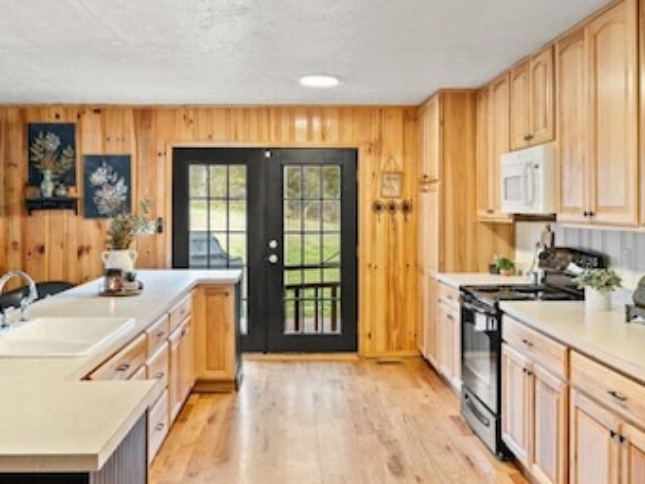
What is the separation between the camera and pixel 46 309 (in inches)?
127

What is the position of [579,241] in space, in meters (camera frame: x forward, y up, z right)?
(4.14, 0.01, 1.60)

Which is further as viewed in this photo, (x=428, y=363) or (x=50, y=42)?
(x=428, y=363)

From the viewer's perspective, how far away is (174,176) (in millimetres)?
5940

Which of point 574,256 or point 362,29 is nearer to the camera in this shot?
point 362,29

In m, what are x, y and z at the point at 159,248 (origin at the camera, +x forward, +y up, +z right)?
(5.97, -0.05, -1.49)

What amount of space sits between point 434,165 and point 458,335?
59.2 inches

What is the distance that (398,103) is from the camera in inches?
225

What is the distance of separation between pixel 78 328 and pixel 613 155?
8.24ft

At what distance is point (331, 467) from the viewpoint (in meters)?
3.54

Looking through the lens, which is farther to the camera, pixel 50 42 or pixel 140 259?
pixel 140 259

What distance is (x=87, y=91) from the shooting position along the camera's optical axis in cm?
507

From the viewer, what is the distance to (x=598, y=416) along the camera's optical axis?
2.53 metres

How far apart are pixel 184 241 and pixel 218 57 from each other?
8.13ft

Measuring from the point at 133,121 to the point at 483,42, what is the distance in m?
3.47

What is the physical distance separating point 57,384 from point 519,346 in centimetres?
227

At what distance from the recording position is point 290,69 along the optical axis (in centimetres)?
419

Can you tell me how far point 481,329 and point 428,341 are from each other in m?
1.84

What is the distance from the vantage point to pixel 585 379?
2.64 m

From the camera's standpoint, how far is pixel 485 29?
3.31 m

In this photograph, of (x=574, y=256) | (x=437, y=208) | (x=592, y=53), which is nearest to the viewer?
(x=592, y=53)

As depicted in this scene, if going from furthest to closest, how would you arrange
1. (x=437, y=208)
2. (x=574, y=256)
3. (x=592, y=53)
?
(x=437, y=208), (x=574, y=256), (x=592, y=53)

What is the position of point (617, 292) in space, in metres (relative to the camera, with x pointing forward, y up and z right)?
(3.59, -0.26, 1.58)
